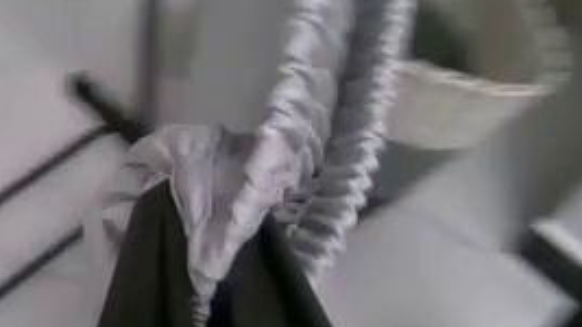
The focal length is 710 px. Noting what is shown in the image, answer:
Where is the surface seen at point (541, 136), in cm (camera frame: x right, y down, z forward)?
(45.4, -4.6, 145.5)

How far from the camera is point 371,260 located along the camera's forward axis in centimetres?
123.4

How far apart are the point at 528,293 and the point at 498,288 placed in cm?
5.2

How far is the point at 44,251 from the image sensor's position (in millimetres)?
1114

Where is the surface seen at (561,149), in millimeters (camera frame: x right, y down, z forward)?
(485, -21, 1446)

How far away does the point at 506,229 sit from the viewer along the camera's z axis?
1320mm

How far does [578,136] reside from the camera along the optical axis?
57.88 inches

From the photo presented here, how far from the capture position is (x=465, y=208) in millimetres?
1330

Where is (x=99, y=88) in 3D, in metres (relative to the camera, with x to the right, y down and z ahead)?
(-0.365, -0.146, 1.328)

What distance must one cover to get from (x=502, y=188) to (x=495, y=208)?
0.149ft

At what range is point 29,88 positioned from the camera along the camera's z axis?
51.05 inches

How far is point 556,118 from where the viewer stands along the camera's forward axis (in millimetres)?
1487

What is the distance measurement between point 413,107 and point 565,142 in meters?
0.643

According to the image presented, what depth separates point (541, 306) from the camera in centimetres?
124.9

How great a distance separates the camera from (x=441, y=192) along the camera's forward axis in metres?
1.339
